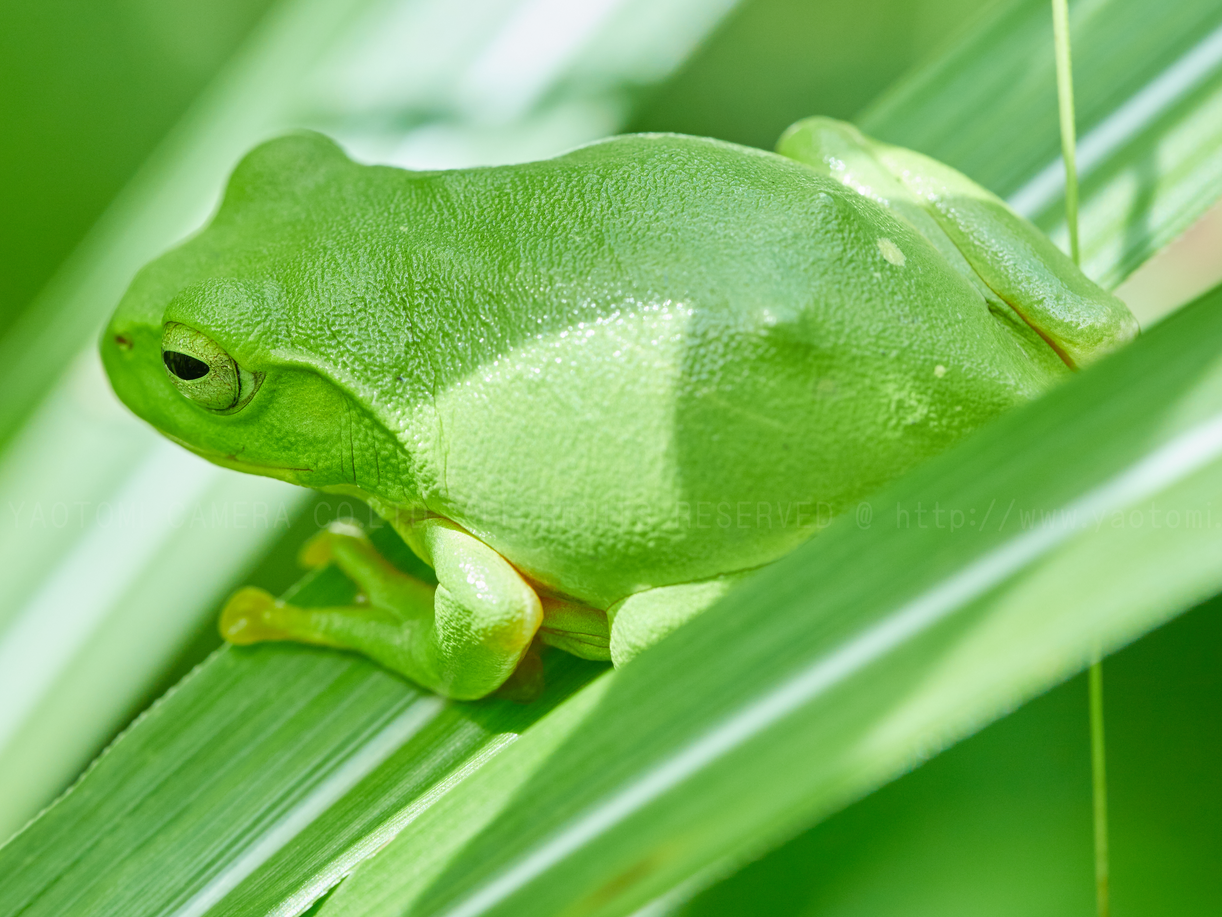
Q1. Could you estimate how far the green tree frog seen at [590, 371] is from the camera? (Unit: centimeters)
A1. 5.0 centimeters.

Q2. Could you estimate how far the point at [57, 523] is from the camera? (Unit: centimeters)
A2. 6.5 centimeters.

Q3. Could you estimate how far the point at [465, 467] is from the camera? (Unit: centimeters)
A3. 5.3 centimeters.

